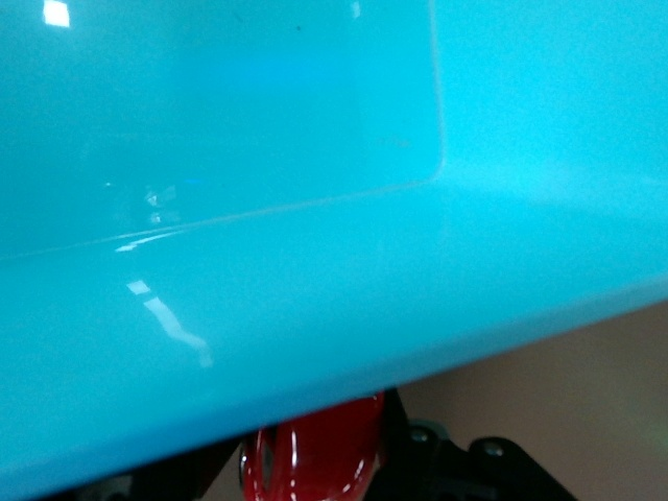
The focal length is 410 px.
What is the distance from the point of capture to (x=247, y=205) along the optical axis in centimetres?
17.6

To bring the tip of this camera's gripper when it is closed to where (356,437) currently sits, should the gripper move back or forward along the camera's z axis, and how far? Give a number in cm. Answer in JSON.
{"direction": "back", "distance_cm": 3.1}

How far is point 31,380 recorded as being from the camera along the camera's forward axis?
12.8 cm

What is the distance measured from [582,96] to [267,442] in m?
0.16

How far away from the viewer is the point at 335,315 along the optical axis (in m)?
0.15

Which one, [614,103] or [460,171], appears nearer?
[614,103]

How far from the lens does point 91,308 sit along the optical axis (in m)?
0.15

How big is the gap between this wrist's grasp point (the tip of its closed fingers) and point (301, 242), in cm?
6.4

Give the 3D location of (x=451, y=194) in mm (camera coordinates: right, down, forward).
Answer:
(52, -26, 183)

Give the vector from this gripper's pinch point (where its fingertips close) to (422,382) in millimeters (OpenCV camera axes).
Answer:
(47, -4, 9)

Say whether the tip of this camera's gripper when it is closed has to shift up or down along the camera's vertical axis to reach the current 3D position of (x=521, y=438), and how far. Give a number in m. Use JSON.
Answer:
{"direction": "down", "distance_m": 0.031}

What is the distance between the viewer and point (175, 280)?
0.519ft

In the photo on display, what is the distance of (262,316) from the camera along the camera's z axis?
146 millimetres

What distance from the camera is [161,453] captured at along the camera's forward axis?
0.11 meters

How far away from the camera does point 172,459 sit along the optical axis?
0.10 m

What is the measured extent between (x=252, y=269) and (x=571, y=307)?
0.415 feet

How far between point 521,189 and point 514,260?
0.03m

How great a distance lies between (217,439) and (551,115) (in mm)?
163

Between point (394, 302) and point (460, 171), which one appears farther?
point (460, 171)

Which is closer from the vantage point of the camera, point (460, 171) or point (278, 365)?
point (278, 365)

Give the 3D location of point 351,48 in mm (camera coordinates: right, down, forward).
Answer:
(6, -88, 173)

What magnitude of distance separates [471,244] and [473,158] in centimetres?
4.5

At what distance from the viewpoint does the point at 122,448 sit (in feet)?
0.38

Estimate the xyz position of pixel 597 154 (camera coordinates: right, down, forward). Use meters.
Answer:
(0.092, -0.034, 0.142)

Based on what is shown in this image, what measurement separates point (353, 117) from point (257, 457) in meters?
0.14
